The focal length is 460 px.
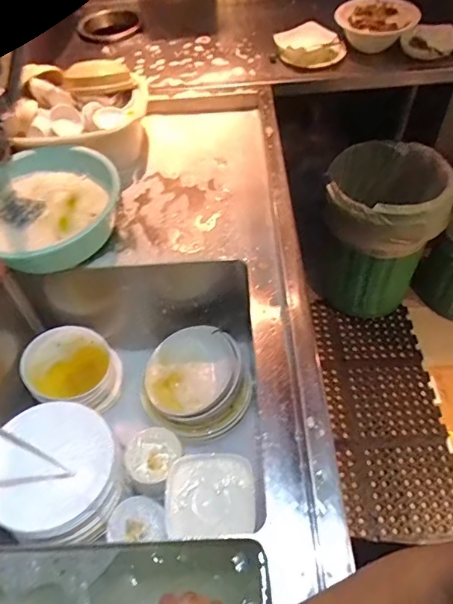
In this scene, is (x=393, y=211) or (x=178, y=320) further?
(x=393, y=211)

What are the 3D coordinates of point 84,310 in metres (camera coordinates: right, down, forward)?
(-0.343, 0.021, 1.114)

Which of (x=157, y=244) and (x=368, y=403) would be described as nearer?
(x=157, y=244)

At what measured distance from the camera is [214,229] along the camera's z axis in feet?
3.31

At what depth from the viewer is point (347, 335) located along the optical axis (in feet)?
5.84

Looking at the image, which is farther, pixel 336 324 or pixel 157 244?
pixel 336 324

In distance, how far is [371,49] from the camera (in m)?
1.37

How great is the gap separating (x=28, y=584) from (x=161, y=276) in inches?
25.09

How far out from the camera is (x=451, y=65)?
128.1cm

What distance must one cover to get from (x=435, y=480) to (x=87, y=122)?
1414 mm

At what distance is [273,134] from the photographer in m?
1.11

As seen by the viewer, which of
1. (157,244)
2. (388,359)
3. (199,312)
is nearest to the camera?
(157,244)

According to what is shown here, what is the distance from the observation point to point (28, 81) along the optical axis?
103.8cm

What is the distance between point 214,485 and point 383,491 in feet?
2.75

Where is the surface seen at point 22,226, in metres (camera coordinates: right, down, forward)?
(-0.413, -0.154, 0.932)

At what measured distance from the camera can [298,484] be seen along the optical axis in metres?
0.68

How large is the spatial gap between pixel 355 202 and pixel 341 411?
0.70 metres

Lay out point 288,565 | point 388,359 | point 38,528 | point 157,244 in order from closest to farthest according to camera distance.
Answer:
point 288,565 < point 38,528 < point 157,244 < point 388,359

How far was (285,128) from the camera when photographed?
2146 millimetres

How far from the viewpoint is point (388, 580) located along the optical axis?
355 mm

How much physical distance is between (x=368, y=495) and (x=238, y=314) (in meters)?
0.77

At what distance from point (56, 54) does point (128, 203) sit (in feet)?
2.80

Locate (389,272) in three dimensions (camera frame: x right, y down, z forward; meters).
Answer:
(0.590, -0.107, 1.668)
